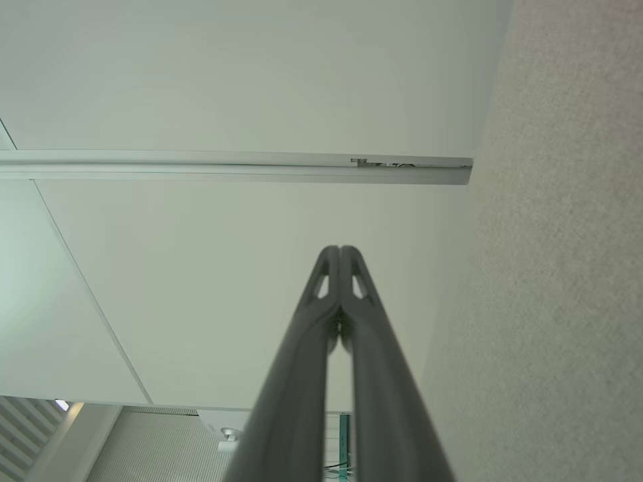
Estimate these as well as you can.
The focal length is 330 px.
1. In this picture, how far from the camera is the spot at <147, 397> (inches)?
50.3 inches, roughly.
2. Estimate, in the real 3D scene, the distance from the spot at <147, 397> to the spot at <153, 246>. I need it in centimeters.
The distance is about 75.4 centimeters.
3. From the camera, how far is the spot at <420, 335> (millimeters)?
I'd say 1011 millimeters.
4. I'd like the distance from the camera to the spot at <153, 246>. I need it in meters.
0.863 meters, roughly.
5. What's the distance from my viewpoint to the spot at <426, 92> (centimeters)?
Roughly 60.2 centimeters from the viewpoint.
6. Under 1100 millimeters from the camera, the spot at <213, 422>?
Nope.
